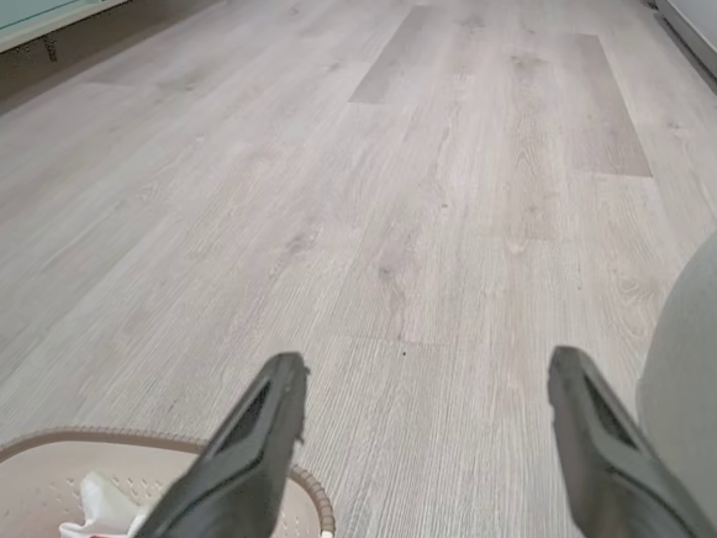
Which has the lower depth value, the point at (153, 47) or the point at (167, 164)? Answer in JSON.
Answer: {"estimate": "point at (167, 164)"}
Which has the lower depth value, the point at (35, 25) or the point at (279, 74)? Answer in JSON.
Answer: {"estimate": "point at (35, 25)"}
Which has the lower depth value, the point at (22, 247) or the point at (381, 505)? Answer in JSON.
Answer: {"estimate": "point at (381, 505)"}
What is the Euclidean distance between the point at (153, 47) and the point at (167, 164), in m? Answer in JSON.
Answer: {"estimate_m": 0.96}
